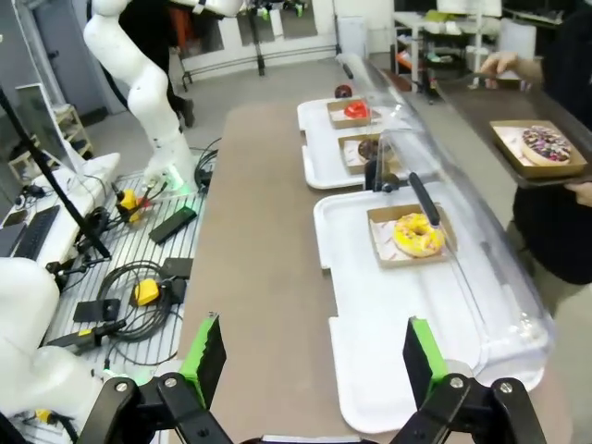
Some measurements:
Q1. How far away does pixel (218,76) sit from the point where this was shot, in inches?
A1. 160.5 in

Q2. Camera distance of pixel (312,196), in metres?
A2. 0.733 m

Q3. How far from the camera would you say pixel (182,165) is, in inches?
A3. 40.8 in

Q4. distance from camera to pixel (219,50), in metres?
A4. 3.856 m

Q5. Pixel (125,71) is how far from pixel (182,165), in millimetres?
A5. 359 mm

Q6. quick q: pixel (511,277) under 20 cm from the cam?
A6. nope

